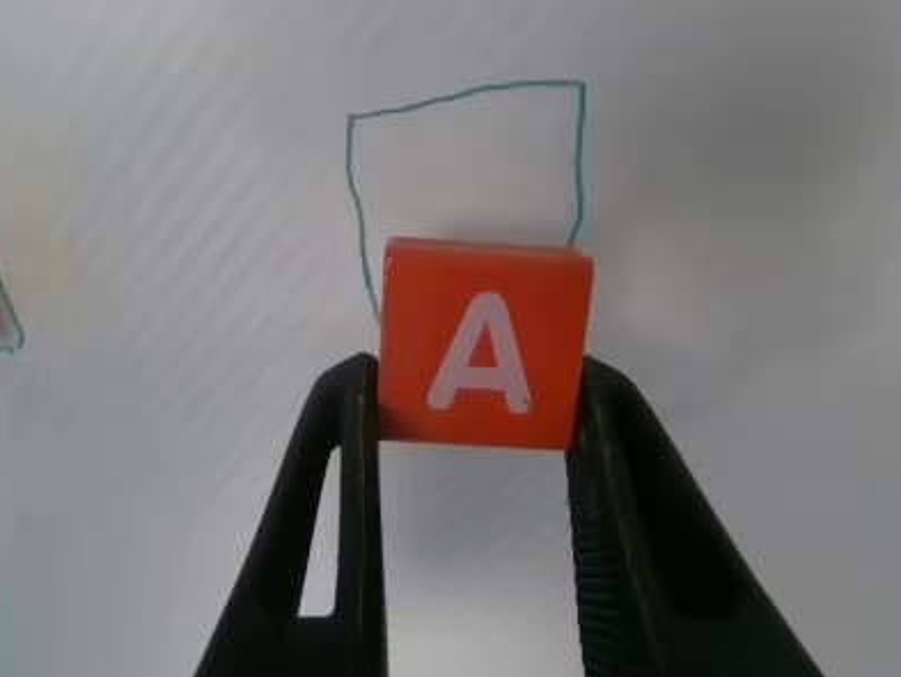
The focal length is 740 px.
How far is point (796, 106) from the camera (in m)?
0.131
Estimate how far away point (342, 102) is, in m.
0.130
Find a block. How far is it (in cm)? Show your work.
Location: (487, 301)
Endpoints: (382, 338), (583, 350)
Apparent size = √((583 - 382)² + (350 - 338)²) = 201 px
Real size ≈ 3.0 cm
Distance from the camera = focal length × real size / apparent size = 740 × 3.0 / 201 = 11.0 cm
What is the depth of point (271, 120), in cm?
13.2
